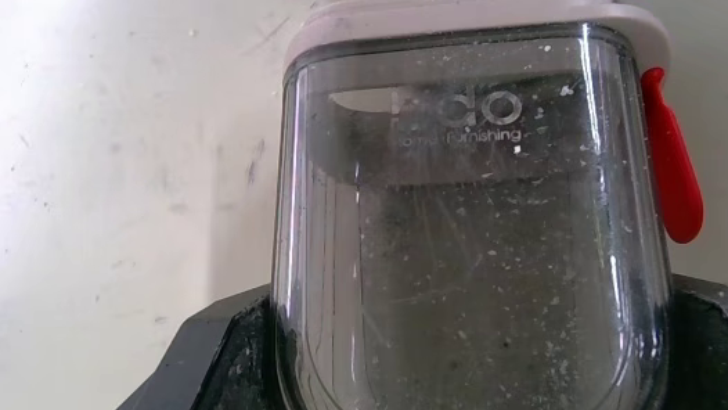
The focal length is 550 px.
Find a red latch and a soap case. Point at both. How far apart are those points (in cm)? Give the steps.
Red latch: pixel (671, 161), depth ≈ 8.9 cm
Soap case: pixel (472, 323), depth ≈ 8.1 cm
Gap in the image plane ≈ 4.2 cm
Depth gap = 8.9 - 8.1 = 0.8 cm
Distance = √(gap in the image plane² + depth gap²) = √(4.2² + 0.8²) = 4.3 cm
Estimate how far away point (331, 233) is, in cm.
8.7
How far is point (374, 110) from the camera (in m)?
0.090
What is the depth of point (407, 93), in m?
0.090
